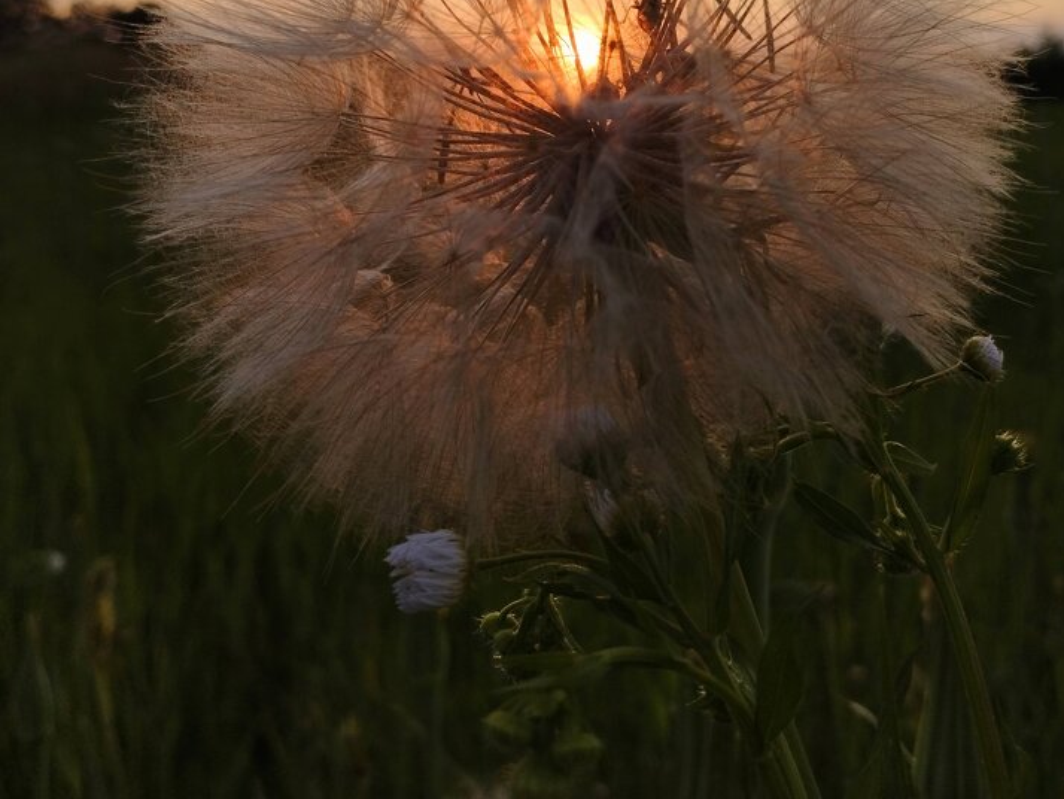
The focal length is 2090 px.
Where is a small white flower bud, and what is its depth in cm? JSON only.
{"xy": [428, 570], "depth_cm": 24.8}
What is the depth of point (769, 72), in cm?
27.2
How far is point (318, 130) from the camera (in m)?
0.287
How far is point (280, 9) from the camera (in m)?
0.286
